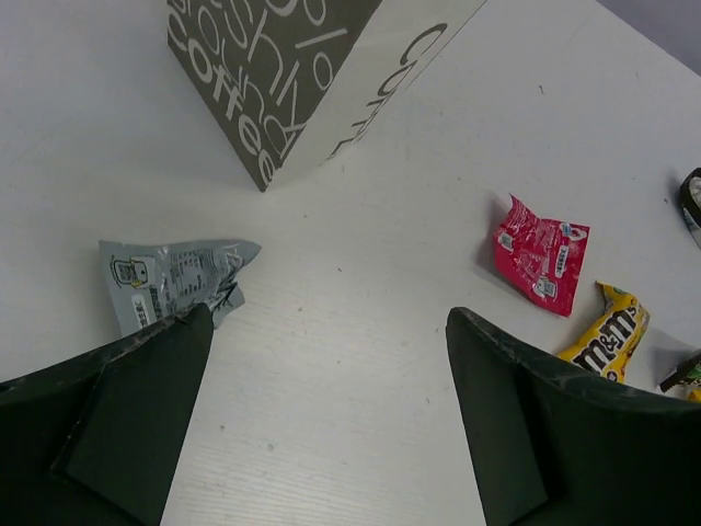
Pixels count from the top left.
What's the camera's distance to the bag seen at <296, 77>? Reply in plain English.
The estimated depth of the bag seen at <296, 77> from the camera is 0.201 m.

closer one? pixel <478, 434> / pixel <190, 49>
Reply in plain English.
Of pixel <190, 49> and pixel <478, 434>, the one nearer the lens is pixel <478, 434>.

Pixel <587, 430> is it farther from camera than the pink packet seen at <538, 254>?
no

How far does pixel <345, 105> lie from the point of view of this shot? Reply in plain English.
Pixel <345, 105> appears at a camera distance of 0.216 m.

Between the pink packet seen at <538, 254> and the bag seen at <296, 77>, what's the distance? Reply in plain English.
The segment joining the pink packet seen at <538, 254> and the bag seen at <296, 77> has a length of 0.284 m.

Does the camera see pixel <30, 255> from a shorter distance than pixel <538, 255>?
yes

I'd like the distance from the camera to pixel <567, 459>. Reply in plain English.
The distance from the camera to pixel <567, 459> is 0.069 m.

